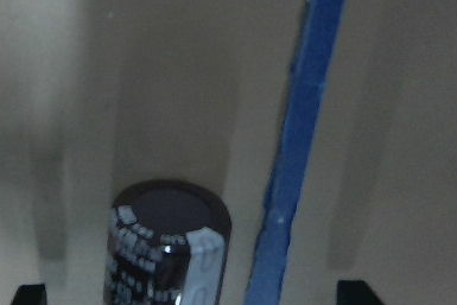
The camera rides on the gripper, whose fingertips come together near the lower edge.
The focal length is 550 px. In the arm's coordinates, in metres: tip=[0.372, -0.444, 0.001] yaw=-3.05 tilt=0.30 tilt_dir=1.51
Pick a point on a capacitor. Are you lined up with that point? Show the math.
Capacitor: pixel (170, 227)
Spot straight below the gripper: (188, 302)
Error right in the picture ≈ -0.005 m
Error up in the picture ≈ 0.039 m
Picture right, in the arm's axes = (cos(yaw), sin(yaw)) = (cos(-3.05), sin(-3.05)) = (-0.996, -0.091)
Picture up, in the arm's axes = (-sin(yaw), cos(yaw)) = (0.091, -0.996)
Move = error right × picture right + error up × picture up = -0.005 × (-0.996, -0.091) + 0.039 × (0.091, -0.996) = (0.009, -0.038) m
Target = tip + move = (0.372, -0.444) + (0.009, -0.038) = (0.381, -0.482) m
Length of the move = √(0.009² + (-0.038)²) = 0.039 m
Lined up (within 0.02 m)? 0.039 ≥ 0.02, so no
